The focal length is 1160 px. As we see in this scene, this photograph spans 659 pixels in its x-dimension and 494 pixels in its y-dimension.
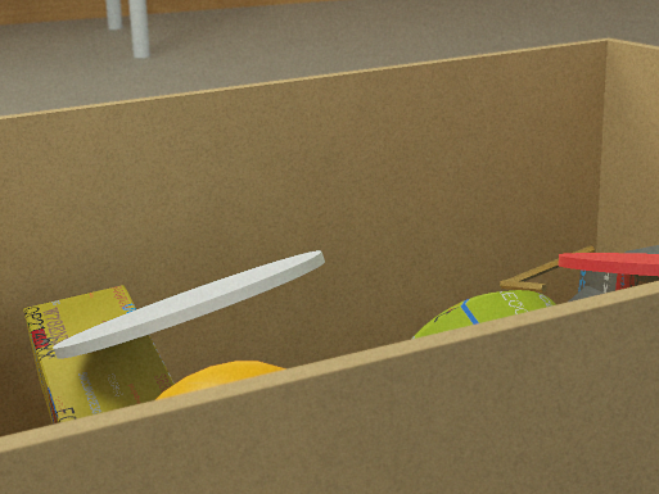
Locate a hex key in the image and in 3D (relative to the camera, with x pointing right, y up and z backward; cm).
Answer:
(529,286), at (8.9, -1.8, -52.1)

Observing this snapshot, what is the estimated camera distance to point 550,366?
0.266 meters

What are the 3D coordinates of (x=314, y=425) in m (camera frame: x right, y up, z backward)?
(-0.003, -0.037, -0.240)

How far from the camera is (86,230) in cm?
51.6

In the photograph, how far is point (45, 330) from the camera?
46.9 cm

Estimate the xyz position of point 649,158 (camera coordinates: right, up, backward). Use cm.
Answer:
(16.6, 4.6, -61.1)

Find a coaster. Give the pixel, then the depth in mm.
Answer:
[189, 306], 380 mm

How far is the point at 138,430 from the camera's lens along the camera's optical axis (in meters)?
0.221

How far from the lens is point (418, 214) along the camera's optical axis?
59.8 centimetres

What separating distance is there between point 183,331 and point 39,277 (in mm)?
77

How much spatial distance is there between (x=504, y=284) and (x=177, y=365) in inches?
6.29

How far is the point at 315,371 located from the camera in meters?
0.239

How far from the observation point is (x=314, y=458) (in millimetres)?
242

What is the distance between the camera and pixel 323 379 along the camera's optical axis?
238 mm
